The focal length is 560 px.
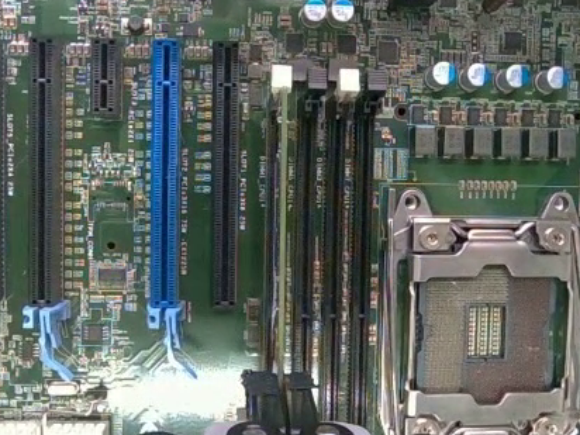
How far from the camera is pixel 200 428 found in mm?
198

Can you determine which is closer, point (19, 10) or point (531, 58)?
point (19, 10)

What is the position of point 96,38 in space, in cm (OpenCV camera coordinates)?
(-6.6, -6.1, 18.4)

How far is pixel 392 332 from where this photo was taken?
0.203 metres

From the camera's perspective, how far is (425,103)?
0.666 feet

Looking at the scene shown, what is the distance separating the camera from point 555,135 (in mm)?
205

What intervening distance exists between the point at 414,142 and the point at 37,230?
136 mm

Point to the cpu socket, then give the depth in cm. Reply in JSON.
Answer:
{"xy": [490, 324], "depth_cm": 20.6}

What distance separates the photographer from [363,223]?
0.200 metres

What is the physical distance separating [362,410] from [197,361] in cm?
6.2

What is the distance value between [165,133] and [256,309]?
7.0cm

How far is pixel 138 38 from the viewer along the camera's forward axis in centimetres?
19.1

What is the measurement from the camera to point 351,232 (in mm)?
200

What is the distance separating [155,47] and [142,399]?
0.123 m

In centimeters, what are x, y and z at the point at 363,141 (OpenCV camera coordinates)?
(2.6, -2.7, 19.8)

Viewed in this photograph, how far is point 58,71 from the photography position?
0.612ft
